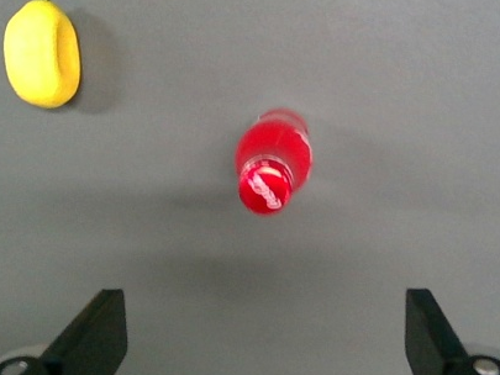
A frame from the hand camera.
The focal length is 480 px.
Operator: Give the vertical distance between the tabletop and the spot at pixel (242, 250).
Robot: 0mm
